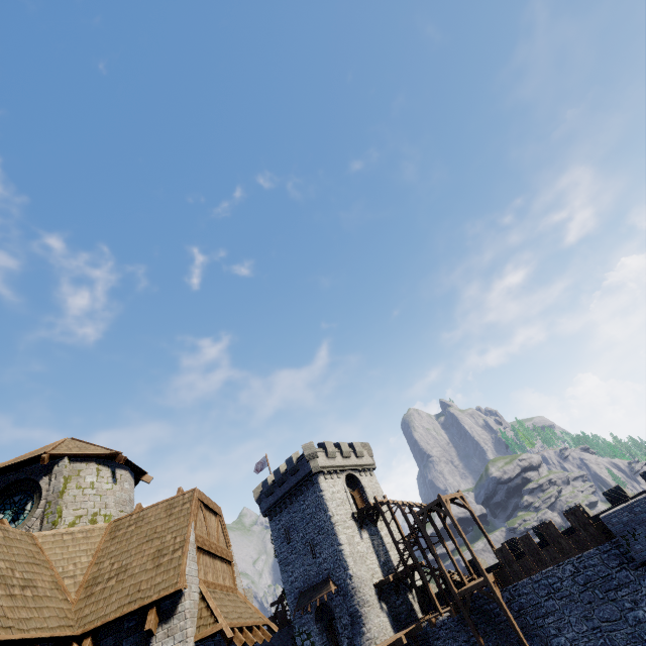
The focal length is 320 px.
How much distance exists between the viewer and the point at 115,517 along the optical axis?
12.4 meters

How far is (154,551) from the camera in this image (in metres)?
9.72

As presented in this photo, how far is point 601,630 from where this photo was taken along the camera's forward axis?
19797mm

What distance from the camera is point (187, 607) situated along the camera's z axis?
8.39 m

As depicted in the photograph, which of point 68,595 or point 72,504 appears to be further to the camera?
point 72,504

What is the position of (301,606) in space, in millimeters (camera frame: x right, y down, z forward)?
(-2060, 26872, 30656)

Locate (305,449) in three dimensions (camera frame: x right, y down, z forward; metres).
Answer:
(-1.93, 13.82, 35.25)

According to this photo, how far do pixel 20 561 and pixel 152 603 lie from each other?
3.75m

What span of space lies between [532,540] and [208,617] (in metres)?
24.4

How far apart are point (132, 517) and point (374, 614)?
25546 mm

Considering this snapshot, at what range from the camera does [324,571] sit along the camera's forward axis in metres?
30.6

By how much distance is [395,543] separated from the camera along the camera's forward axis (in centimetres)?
3097

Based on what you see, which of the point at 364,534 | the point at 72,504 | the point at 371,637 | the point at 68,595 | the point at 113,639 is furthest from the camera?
the point at 364,534

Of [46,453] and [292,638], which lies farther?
[292,638]

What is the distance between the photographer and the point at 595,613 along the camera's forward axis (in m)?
20.2

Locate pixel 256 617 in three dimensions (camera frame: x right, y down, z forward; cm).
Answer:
(-248, 1103, 1211)

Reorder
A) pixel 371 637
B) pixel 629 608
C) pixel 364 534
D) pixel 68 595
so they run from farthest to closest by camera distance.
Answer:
pixel 364 534 > pixel 371 637 > pixel 629 608 > pixel 68 595

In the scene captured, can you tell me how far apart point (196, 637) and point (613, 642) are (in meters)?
26.0

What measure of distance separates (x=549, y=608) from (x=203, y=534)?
81.6 ft

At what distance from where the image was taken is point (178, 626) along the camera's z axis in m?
8.14

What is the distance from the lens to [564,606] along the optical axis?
21.2 m

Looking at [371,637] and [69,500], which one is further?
[371,637]

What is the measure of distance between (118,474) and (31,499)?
8.82 feet
